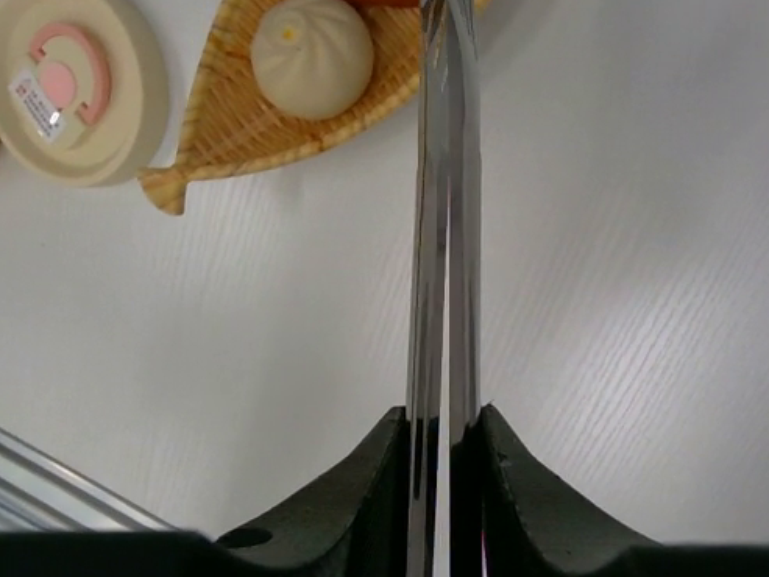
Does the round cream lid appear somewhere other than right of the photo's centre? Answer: yes
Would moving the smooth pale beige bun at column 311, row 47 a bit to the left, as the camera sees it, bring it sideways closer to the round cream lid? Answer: yes
